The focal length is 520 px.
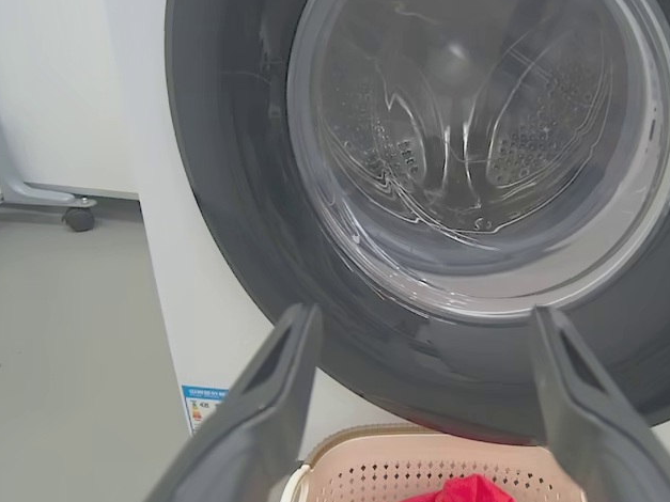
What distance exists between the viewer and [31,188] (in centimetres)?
115.4

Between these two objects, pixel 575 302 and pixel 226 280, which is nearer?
pixel 575 302

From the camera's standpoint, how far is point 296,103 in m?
0.434

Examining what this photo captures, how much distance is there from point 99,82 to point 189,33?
0.722 metres

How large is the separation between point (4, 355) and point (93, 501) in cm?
31.7

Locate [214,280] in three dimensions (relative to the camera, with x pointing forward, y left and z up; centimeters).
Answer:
(52.6, 11.1, -2.8)

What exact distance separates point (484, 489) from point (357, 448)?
0.419 ft

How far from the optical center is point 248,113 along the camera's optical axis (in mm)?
434

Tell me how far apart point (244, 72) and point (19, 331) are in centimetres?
64.7

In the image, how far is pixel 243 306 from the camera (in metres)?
0.538

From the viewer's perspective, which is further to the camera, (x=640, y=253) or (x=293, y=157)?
(x=293, y=157)

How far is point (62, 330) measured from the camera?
863 mm

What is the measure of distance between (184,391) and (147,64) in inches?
12.94

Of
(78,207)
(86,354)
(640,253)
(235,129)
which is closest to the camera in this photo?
(640,253)

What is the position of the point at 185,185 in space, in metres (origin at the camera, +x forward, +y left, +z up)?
(0.476, 0.123, 0.055)

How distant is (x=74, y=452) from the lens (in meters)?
0.657

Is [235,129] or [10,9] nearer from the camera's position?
[235,129]

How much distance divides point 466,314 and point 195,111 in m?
0.259

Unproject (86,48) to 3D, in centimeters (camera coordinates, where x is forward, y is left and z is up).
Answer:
(99.7, 42.1, 34.9)

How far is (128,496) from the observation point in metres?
0.604

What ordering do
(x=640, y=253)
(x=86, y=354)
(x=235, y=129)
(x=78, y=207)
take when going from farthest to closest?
(x=78, y=207)
(x=86, y=354)
(x=235, y=129)
(x=640, y=253)

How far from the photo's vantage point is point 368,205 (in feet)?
1.520

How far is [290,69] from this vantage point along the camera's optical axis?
420 mm
